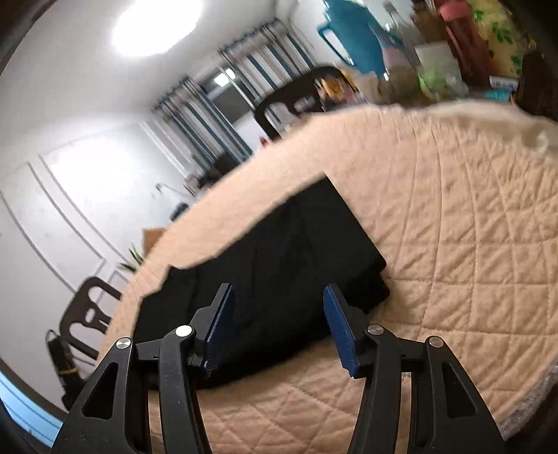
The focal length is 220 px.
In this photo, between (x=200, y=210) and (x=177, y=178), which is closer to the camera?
(x=200, y=210)

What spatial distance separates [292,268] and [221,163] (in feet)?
13.779

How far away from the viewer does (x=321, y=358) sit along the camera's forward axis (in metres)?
0.122

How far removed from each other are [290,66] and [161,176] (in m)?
3.177

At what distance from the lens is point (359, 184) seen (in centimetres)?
23.7

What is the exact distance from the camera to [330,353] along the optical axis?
0.121 m

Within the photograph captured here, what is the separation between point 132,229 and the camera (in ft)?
6.306

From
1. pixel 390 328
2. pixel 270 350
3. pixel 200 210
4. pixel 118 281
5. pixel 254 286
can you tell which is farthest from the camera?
pixel 118 281

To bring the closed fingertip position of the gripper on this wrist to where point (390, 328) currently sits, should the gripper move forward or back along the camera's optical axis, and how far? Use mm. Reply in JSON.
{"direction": "back", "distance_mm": 21}

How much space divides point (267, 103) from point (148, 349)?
2.836 ft

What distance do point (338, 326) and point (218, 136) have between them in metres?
4.597

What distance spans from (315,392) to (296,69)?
4.652 meters

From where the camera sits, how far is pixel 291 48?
3.067m

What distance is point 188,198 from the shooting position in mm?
3288

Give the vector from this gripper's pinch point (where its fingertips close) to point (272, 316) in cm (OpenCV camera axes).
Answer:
(-0.4, 2.5, 2.4)

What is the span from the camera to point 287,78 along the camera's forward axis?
3.452 metres

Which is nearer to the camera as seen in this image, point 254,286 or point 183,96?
point 254,286

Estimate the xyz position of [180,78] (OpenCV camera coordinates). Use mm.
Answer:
(-1965, -3143, 3207)

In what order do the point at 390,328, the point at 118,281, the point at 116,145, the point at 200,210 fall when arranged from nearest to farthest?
the point at 390,328
the point at 200,210
the point at 118,281
the point at 116,145

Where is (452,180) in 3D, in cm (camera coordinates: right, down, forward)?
(16.0, -4.9, 14.4)

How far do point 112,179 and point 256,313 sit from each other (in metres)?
2.686

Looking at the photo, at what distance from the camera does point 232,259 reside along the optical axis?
25.9 centimetres

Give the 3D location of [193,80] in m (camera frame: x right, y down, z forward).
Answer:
(-1.692, -3.079, 3.298)

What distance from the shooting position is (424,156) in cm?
19.0

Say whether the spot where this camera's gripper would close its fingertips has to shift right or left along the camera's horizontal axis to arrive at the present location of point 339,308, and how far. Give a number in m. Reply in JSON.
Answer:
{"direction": "right", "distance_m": 0.026}

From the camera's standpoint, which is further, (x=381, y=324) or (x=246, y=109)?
(x=246, y=109)

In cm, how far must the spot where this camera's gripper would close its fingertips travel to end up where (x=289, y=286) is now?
3.6
